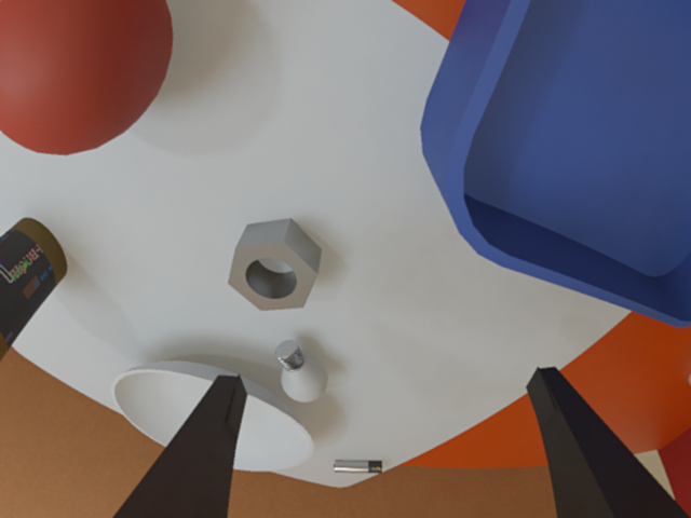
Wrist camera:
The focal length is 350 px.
The left-right offset of the bulb with respect to the end effector is 43 millimetres left.
Distance from the claw tips to the tray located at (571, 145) is estimated at 129 millimetres.
The lateral correction needed for the ball is to the left.
